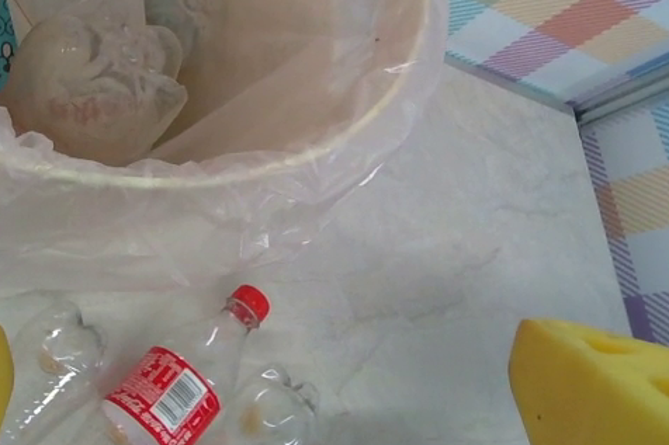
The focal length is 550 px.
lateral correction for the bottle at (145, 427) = left
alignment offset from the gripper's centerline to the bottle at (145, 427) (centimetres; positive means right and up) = -6.5, -22.0
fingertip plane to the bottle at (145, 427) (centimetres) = 14.8
